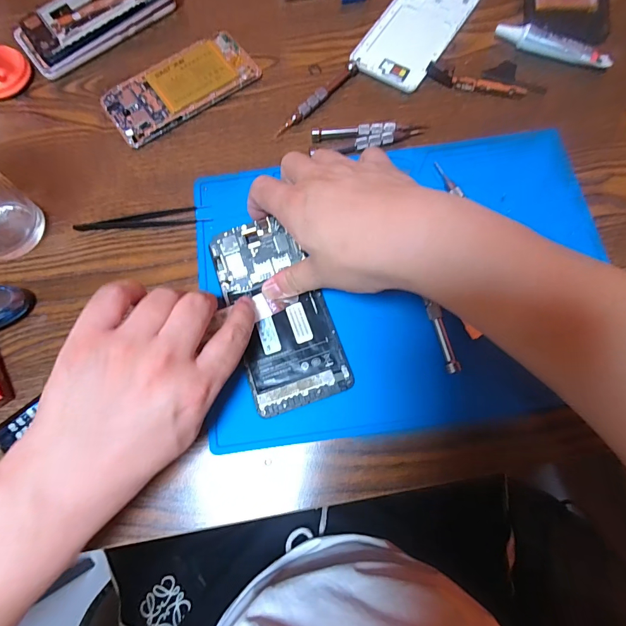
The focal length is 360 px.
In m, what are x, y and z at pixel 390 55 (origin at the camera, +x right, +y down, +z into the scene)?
(0.074, -0.246, 0.344)

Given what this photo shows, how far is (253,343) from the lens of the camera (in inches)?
10.70

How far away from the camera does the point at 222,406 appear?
264mm

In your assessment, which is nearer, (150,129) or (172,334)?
(172,334)

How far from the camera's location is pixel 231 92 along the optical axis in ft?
1.117

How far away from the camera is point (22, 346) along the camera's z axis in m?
0.287

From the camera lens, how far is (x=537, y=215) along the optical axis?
0.972 ft

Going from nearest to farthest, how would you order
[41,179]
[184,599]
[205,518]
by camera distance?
[205,518] < [41,179] < [184,599]

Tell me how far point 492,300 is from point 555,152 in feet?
0.766

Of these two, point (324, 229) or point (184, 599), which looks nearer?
point (324, 229)

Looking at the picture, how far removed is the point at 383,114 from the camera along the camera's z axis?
33.1cm

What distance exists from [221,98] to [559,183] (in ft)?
1.013

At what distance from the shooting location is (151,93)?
0.335 m

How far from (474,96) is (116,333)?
0.362 metres

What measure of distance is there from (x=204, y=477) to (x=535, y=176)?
355 millimetres

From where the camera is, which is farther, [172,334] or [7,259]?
[7,259]

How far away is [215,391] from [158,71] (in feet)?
1.038

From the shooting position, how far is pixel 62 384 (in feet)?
0.644

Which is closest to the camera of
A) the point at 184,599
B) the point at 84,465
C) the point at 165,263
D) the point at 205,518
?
the point at 84,465

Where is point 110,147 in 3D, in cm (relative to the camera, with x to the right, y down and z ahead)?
(-18.7, -15.3, 33.2)

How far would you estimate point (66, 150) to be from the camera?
333mm

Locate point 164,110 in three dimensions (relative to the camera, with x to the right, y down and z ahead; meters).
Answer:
(-0.136, -0.187, 0.332)

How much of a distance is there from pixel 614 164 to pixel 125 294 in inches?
15.73
